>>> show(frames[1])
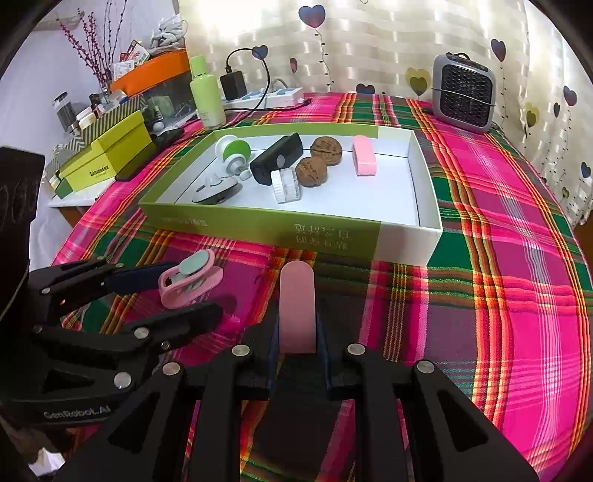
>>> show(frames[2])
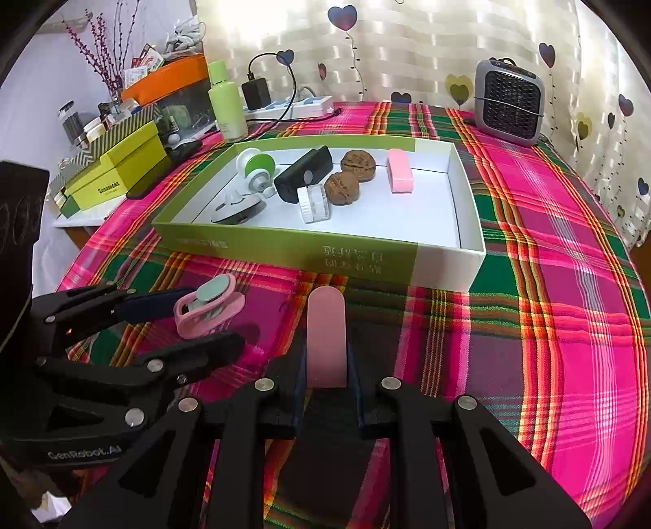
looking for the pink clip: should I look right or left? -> Left
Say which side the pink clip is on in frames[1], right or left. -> Left
